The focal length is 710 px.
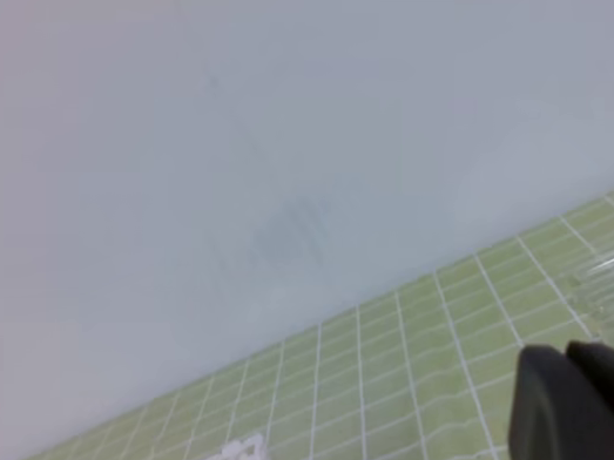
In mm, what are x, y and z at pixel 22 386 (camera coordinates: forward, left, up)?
(868, 348, -192)

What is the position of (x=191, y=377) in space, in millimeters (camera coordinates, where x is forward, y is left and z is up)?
(865, 140, -180)

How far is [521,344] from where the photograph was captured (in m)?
0.573

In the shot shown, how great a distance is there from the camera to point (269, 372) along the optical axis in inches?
30.57

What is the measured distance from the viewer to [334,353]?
735mm

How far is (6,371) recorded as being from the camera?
861 millimetres

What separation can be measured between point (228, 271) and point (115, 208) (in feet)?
0.472

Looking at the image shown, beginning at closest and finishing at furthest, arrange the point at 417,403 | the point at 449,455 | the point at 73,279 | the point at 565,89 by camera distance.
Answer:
the point at 449,455 < the point at 417,403 < the point at 565,89 < the point at 73,279

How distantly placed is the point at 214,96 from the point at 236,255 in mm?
179

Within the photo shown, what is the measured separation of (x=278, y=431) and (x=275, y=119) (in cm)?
32.0

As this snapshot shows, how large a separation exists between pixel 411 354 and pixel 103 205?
377mm

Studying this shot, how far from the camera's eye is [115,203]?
78.7 centimetres

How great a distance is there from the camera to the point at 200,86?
742 millimetres

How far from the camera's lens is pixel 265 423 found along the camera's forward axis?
0.665 m

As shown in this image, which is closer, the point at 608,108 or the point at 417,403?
the point at 417,403

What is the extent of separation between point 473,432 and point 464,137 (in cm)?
36.0

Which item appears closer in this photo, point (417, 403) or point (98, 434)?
point (417, 403)

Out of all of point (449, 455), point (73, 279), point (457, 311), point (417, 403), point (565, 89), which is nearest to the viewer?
point (449, 455)

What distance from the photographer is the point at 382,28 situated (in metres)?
0.722

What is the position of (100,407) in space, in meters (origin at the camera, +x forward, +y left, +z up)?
(0.876, 0.256, -0.220)

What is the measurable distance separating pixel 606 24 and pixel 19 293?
696 mm

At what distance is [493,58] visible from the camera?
2.408 ft

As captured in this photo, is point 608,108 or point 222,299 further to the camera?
point 222,299
